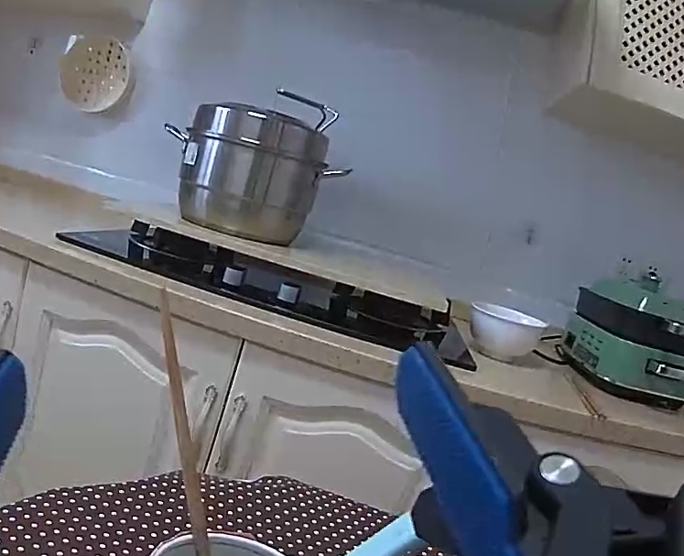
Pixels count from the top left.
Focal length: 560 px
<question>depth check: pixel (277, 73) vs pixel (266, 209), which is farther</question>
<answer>pixel (277, 73)</answer>
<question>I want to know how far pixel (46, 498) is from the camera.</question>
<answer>38 cm</answer>
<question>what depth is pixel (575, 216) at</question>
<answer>133 cm</answer>
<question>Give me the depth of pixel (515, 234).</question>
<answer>135 cm</answer>
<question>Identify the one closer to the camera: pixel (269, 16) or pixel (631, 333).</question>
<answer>pixel (631, 333)</answer>
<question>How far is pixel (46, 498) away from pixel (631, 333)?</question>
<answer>94 cm</answer>
